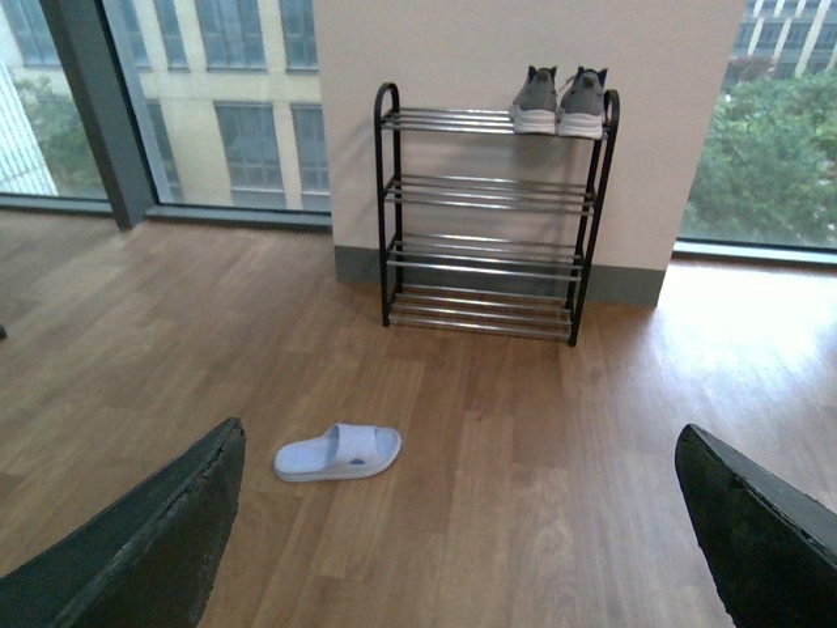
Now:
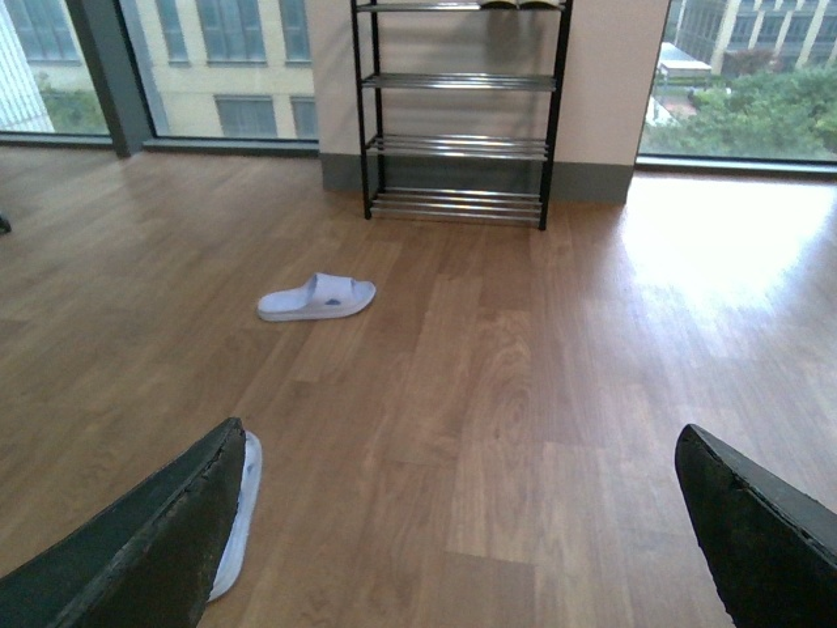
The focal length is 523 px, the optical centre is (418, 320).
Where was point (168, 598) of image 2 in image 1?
on the gripper
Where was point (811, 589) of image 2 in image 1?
on the gripper
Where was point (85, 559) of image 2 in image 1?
on the gripper
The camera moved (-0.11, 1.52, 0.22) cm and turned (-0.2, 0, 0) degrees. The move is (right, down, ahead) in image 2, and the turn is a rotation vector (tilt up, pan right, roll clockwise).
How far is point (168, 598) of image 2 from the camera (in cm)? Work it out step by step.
Match in image 1: it moves with the camera, so can't triangulate
Estimated depth ≈ 7.4 cm
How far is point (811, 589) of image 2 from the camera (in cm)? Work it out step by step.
Match in image 1: it moves with the camera, so can't triangulate
Estimated depth ≈ 6.8 cm
